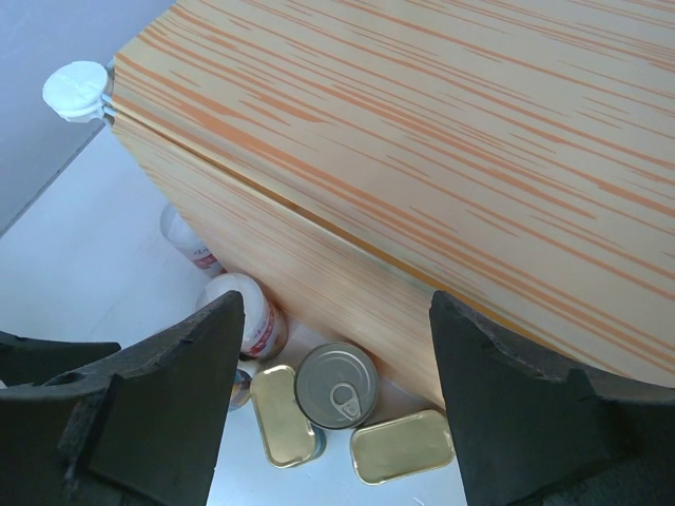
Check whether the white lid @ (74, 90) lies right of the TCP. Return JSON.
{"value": false}

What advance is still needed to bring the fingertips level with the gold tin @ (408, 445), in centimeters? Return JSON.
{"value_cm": 1.9}

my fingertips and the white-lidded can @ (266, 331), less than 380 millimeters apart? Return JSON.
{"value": true}

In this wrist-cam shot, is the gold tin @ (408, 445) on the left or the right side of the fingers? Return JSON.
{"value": "right"}

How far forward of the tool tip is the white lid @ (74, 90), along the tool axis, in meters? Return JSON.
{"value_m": 0.129}

